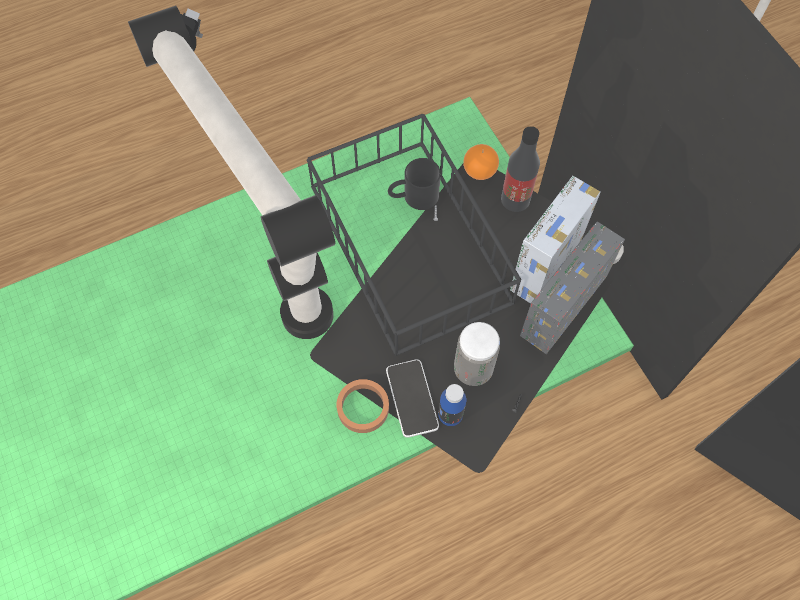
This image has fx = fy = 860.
Prompt: Find the depth of the surface at (482, 37). Answer in a sentence.
Response: The camera is 2.9 metres from the surface at (482, 37).

Prompt: Is the separation between the jar at (476, 353) and the camera under 3 metres? (Y/N)
Response: Y.

Prompt: please estimate depth for the box at (571, 287)
Answer in a sentence.
Response: The camera is 1.5 metres from the box at (571, 287).

